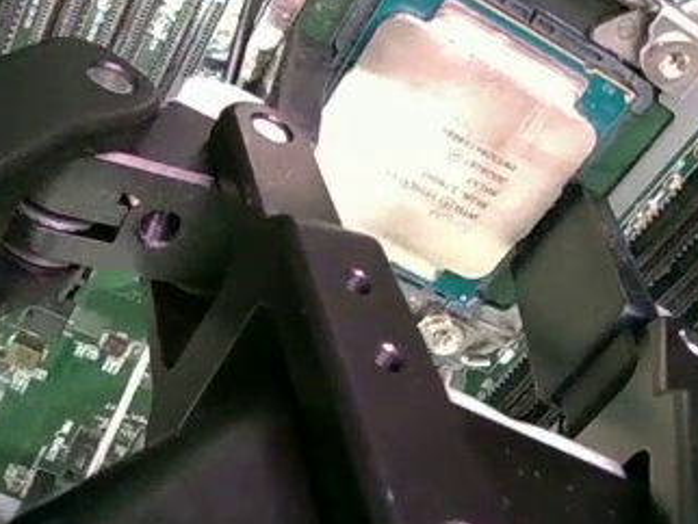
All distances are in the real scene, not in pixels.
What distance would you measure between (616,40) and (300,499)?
0.10 meters

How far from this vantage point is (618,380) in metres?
0.12

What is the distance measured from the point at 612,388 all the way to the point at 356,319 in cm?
5.3

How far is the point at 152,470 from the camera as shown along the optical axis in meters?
0.07

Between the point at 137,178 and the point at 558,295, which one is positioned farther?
the point at 558,295

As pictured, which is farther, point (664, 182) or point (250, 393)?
point (664, 182)

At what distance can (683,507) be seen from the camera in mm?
85

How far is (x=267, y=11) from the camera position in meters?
0.14

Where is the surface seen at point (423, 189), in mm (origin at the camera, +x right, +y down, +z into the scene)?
(13, -13, 153)

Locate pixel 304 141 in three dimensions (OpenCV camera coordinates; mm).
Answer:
(-6, -16, 116)

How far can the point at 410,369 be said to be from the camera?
0.08 meters

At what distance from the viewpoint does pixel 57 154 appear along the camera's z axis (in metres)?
0.09

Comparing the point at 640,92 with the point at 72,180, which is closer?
the point at 72,180

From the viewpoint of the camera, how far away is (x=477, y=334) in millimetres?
178

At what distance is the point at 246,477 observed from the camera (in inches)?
2.82

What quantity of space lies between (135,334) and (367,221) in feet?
0.20
